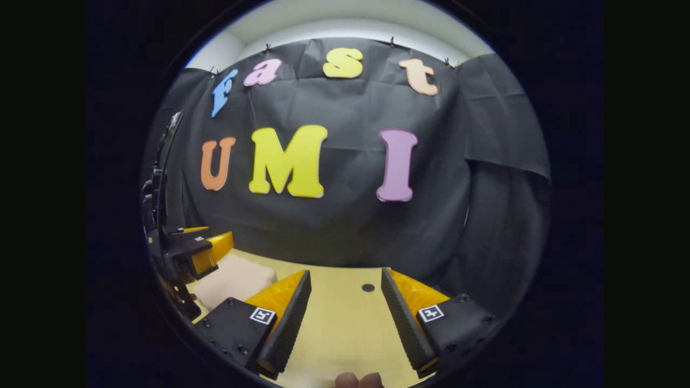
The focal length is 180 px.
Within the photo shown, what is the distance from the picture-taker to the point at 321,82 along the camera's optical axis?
0.627 m

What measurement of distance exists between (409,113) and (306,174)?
55.9 centimetres

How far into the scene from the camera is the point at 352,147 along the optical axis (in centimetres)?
68.6

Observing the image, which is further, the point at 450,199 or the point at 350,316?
the point at 450,199

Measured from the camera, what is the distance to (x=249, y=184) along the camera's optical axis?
29.57 inches

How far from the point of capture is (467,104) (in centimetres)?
66.3

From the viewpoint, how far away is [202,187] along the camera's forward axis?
785mm

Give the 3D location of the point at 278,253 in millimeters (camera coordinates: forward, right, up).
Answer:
(833, -319, -247)

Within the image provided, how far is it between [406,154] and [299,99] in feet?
1.828

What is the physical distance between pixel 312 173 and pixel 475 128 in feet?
3.032

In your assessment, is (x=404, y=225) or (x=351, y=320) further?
(x=404, y=225)

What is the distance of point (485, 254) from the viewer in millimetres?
655

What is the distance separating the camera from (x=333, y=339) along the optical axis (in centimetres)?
39.4

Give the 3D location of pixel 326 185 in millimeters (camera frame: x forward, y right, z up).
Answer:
(731, -63, 118)

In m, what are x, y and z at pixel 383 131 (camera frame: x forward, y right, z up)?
(0.669, 0.174, 0.376)

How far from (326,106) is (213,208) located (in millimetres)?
834

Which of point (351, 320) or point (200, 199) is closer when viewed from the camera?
point (351, 320)

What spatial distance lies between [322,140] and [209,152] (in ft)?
2.194

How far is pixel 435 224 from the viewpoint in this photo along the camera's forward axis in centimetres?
80.3

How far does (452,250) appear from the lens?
33.95 inches

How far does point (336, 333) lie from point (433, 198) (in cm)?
76.7
